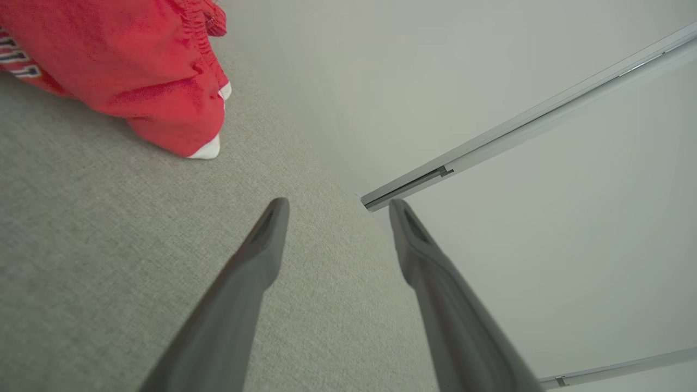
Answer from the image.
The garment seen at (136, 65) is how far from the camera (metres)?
I'd say 0.137 meters.
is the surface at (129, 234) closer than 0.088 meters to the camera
No
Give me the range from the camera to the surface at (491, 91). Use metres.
About 0.611 meters.
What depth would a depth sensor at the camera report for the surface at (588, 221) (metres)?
That's 0.721 meters.
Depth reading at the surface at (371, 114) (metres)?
Roughly 0.678 meters.
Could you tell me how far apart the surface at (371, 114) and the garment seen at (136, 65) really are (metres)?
Somewhere around 0.582 meters.
